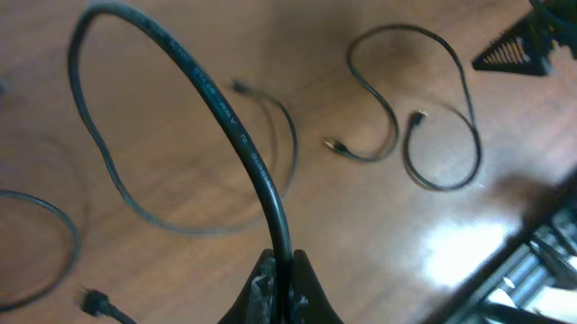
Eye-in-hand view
Q: what is distance of point (465, 278) to the camera
A: about 41.2 cm
Q: Would you say point (341, 109) is behind point (320, 303), depth-wise, from the camera's view?
A: yes
Q: Quick one: depth of point (63, 123)?
A: about 37.6 cm
Q: For this image, determine the depth of point (224, 66).
A: about 42.9 cm
Q: Camera distance of point (212, 67)?
A: about 42.5 cm
Q: Find the depth of point (307, 200).
A: about 40.2 cm
